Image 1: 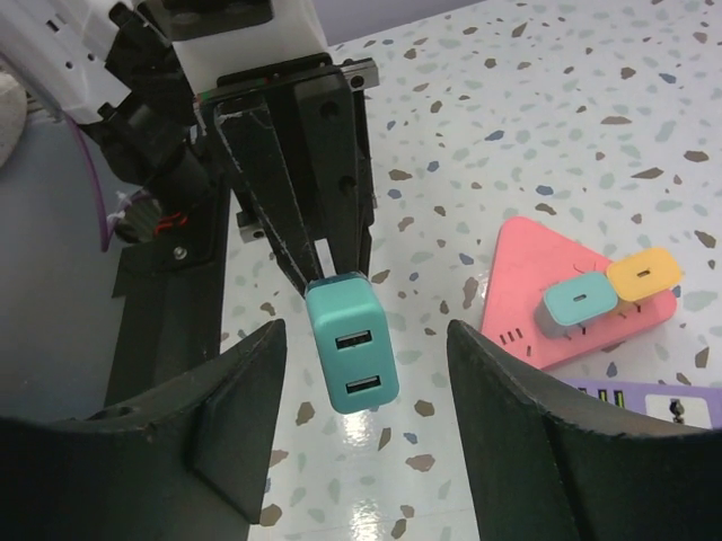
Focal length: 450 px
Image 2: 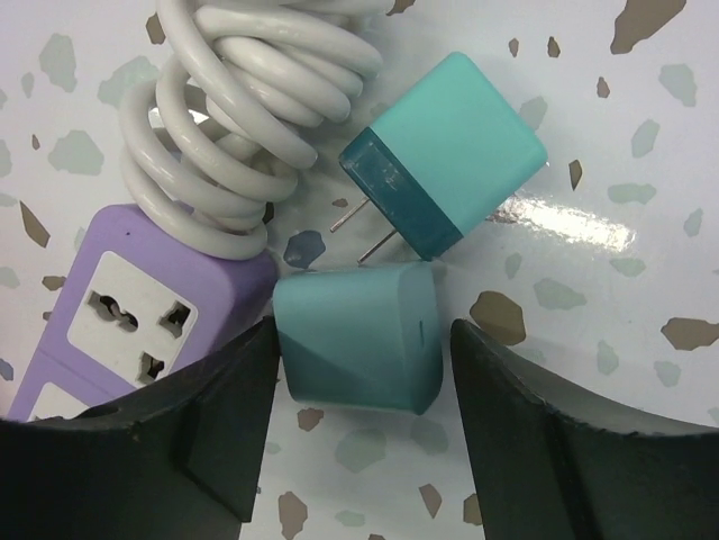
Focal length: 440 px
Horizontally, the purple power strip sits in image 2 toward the left.
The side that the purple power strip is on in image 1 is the right.
